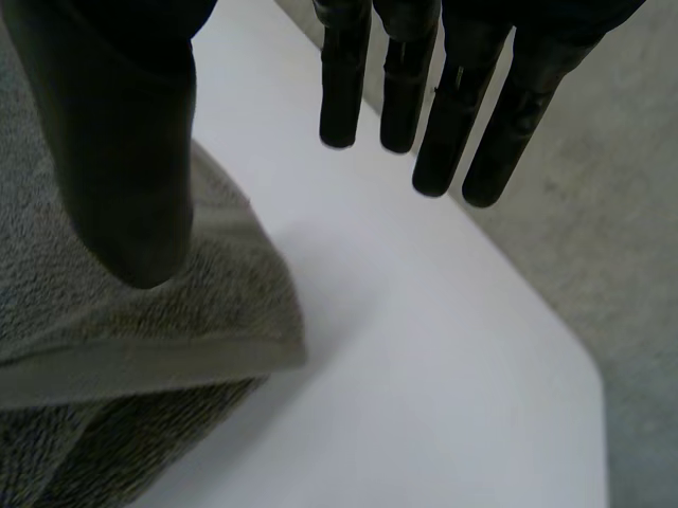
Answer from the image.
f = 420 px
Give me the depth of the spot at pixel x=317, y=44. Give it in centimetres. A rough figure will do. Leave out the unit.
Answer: 62
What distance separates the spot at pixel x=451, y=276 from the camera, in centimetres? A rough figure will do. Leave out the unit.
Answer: 50
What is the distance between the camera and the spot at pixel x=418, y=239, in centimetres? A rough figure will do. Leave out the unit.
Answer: 51
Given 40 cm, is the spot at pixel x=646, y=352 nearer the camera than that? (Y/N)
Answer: N.
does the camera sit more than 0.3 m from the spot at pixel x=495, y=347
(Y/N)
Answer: Y.
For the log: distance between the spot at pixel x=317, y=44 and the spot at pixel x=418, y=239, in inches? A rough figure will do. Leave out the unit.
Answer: 13
